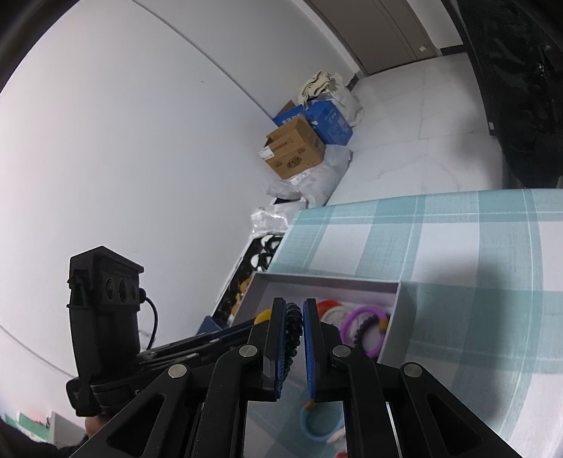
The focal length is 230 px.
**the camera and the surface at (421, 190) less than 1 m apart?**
yes

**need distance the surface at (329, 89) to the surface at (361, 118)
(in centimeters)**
The distance is about 33.8 cm.

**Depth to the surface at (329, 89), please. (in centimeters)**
Roughly 119.7 cm.

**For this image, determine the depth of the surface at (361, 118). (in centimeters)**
Looks like 140.1 cm.

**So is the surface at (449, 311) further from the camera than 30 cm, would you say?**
no

